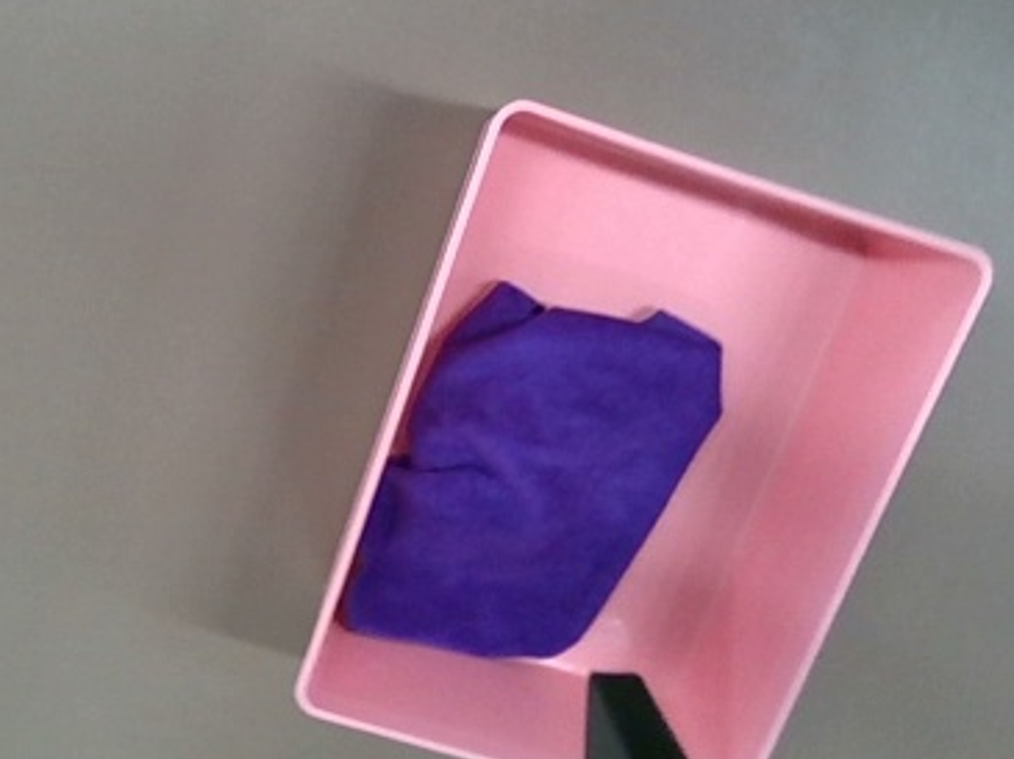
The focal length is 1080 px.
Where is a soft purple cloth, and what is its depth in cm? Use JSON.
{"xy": [557, 429], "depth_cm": 59.4}
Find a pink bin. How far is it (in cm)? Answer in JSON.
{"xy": [840, 309], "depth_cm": 59.7}
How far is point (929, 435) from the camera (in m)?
0.612
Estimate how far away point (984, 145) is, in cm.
57.4
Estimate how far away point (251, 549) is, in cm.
63.6
